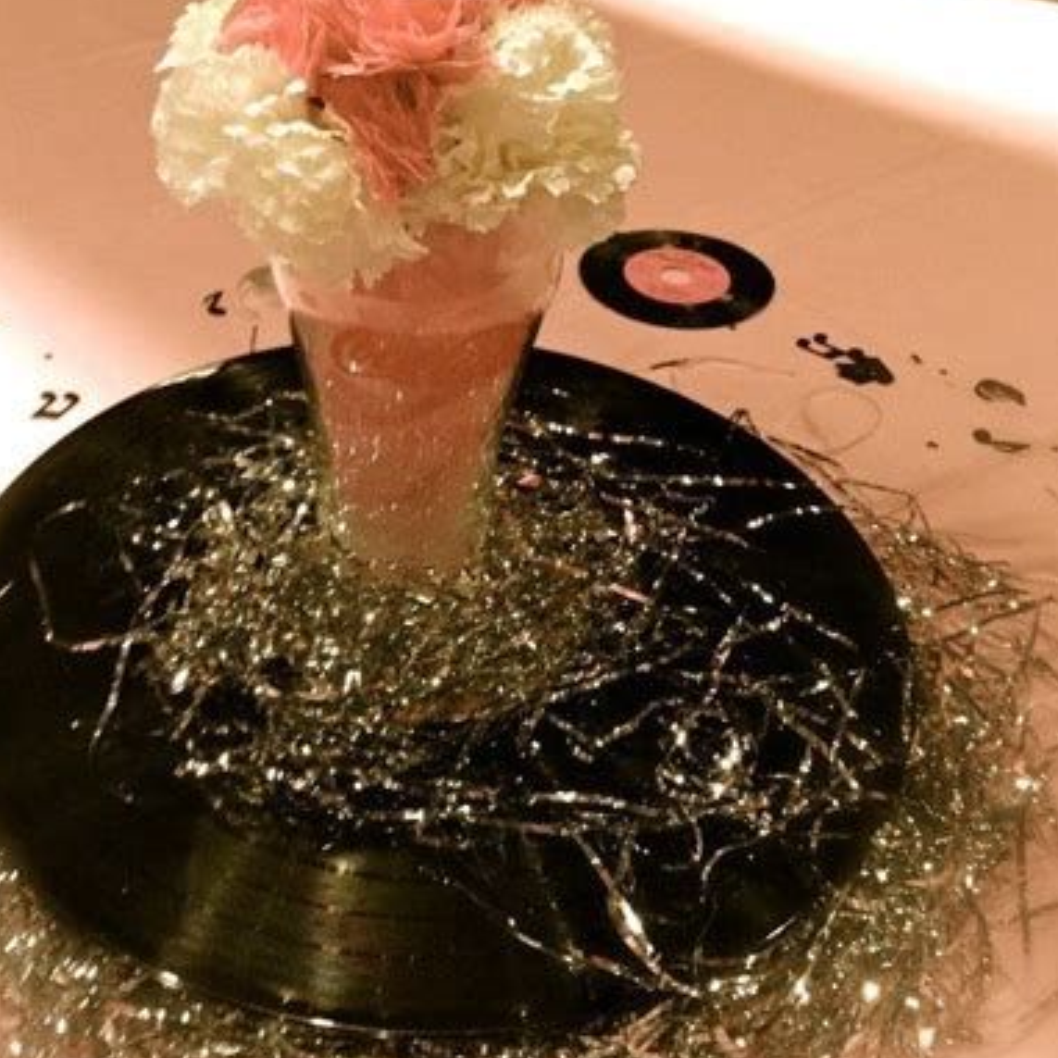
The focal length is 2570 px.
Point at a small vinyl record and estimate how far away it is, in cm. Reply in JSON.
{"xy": [676, 279], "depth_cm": 110.1}
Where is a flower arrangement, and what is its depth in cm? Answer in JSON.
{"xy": [392, 101], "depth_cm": 77.0}
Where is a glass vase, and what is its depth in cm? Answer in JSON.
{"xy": [417, 392], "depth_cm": 85.6}
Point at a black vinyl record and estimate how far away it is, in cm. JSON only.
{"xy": [392, 884], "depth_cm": 77.6}
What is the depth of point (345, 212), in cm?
76.8
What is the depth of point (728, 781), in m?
0.814
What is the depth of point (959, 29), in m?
1.338
